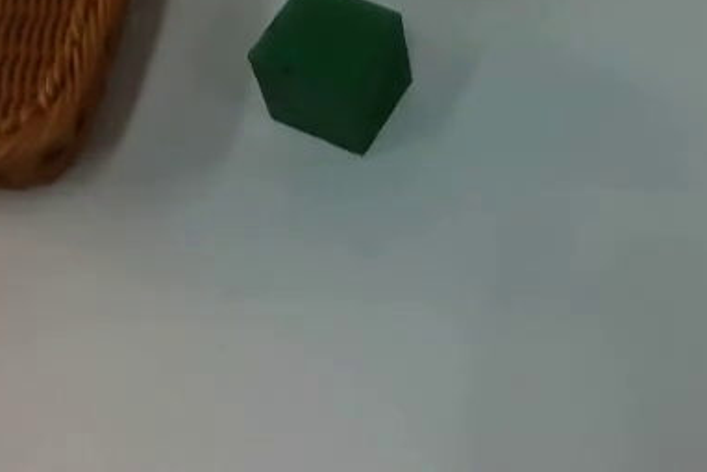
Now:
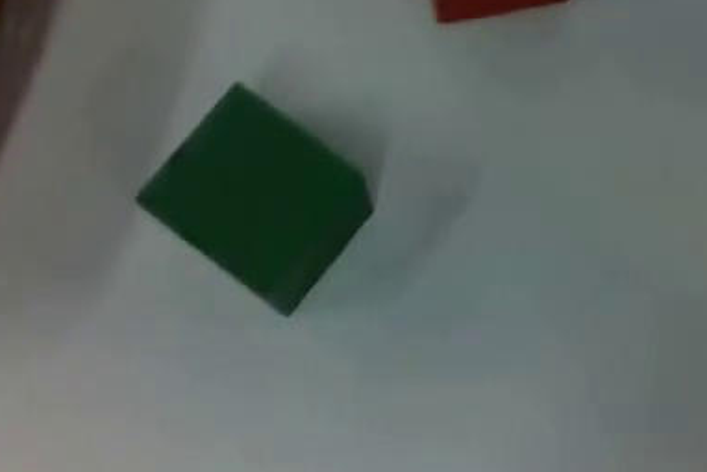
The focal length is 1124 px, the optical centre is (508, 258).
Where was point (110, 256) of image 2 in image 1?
[228, 138]
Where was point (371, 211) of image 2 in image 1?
[410, 81]
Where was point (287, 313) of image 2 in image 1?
[361, 153]
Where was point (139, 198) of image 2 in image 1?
[249, 57]
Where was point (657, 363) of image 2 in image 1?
[639, 139]
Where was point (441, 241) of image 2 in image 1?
[465, 91]
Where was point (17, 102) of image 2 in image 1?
[147, 57]
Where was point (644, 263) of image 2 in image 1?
[615, 80]
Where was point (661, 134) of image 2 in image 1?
[608, 2]
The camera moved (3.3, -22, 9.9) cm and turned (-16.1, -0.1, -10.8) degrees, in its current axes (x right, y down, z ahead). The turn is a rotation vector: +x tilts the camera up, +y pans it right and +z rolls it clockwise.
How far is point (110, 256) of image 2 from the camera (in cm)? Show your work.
Same point in image 1: (228, 138)
Lens distortion: small
Without the rotation = (228, 138) rotated by (16.1, 0.1, 10.8) degrees = (269, -255)
Disparity in y = -255 − 256 = -511 px
Pixels from centre = -255 − 258 = -513 px
Depth = (focal length × move down − pixels from centre × move ahead) ÷ disparity = (1124 × (-22) − (-513) × 9.9) ÷ (-511) = (-24728 − (-5078.7)) ÷ (-511) = -19649.3 ÷ (-511) = 38.5 cm
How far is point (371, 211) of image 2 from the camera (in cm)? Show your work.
Same point in image 1: (410, 81)
Lens distortion: small
Without the rotation = (410, 81) rotated by (16.1, 0.1, 10.8) degrees = (473, -283)
Disparity in y = -283 − 211 = -494 px
Pixels from centre = -283 − 258 = -541 px
Depth = (focal length × move down − pixels from centre × move ahead) ÷ disparity = (1124 × (-22) − (-541) × 9.9) ÷ (-494) = (-24728 − (-5355.9)) ÷ (-494) = -19372.1 ÷ (-494) = 39.2 cm
